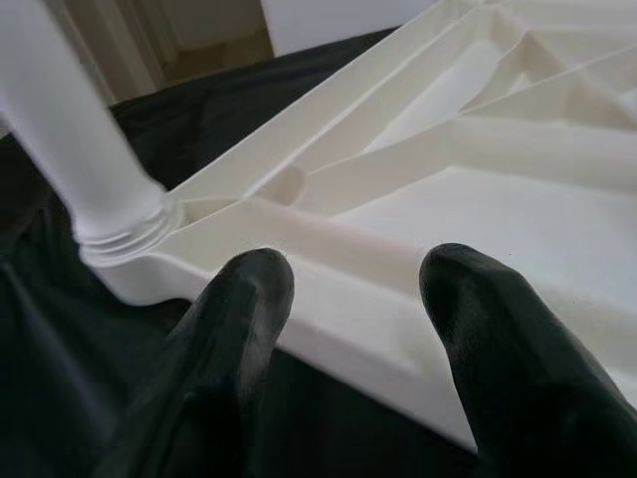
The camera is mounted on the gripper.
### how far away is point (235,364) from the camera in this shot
6.1 cm.

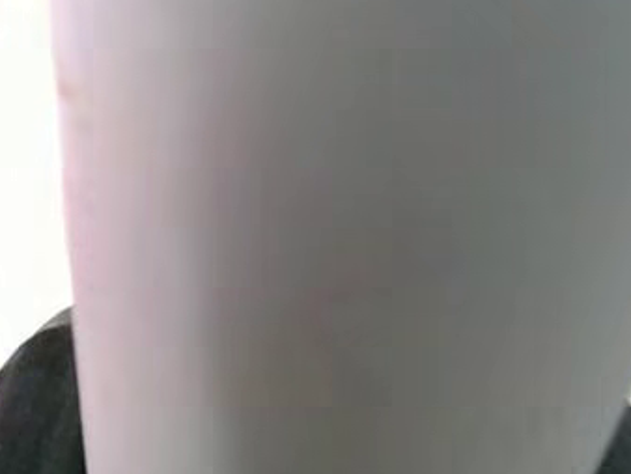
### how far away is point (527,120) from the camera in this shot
4.9 cm.

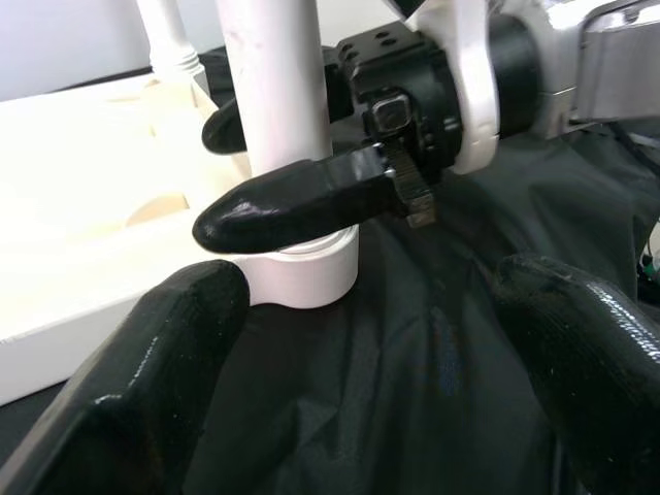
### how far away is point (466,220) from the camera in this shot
25.9 cm.

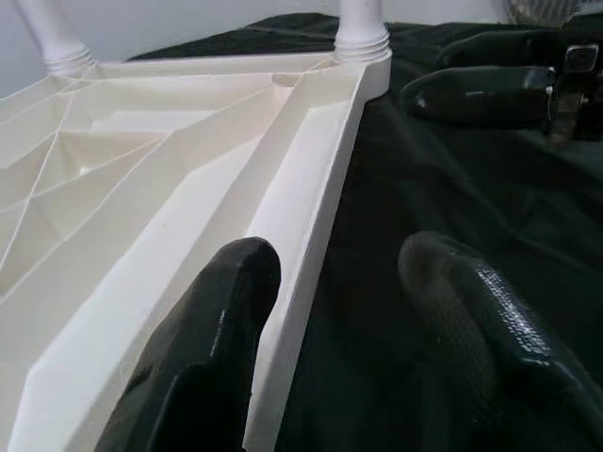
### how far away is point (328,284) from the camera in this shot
17.1 cm.

